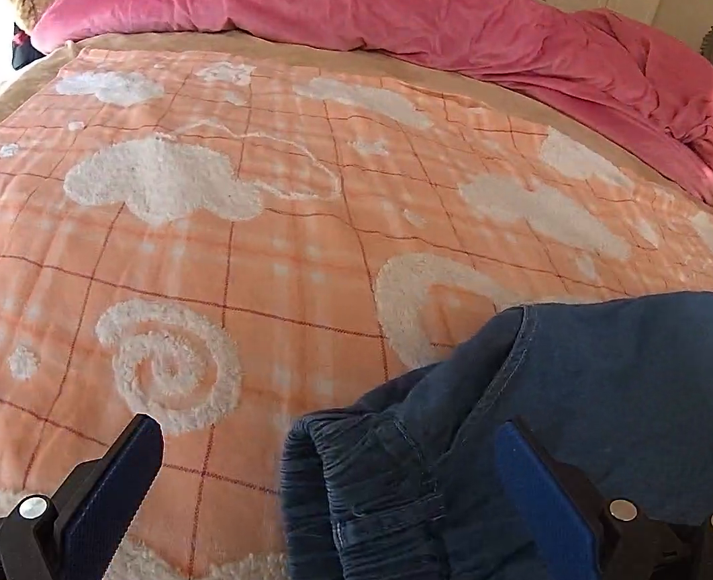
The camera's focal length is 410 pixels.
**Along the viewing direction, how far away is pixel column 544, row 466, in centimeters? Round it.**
8 centimeters

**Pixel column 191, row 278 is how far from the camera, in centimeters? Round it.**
20 centimeters

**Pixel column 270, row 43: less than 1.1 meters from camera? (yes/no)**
yes

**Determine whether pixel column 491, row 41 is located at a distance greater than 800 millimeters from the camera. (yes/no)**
no

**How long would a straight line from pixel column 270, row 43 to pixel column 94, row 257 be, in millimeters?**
498 millimeters

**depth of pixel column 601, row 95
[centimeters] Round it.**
60 centimeters

